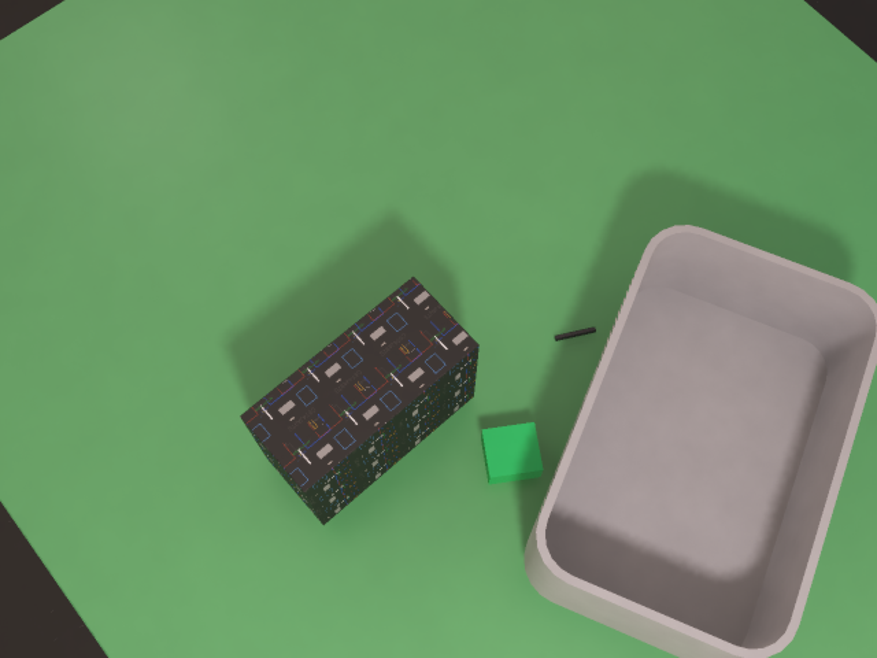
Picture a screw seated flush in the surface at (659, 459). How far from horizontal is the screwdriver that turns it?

90°

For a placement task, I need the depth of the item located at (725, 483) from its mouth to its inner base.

14.4 cm

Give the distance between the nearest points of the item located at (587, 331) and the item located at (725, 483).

1.5 cm

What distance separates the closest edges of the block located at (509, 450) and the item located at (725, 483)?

1.3 cm

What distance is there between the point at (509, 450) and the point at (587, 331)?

18.0 cm

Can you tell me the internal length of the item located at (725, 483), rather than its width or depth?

38.2 cm

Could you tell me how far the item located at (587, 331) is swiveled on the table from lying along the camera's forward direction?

77°

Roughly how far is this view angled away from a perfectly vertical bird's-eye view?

21°

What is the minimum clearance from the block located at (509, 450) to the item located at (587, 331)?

11.1 cm

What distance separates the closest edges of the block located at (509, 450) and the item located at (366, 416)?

4.1 cm

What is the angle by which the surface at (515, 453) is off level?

0°

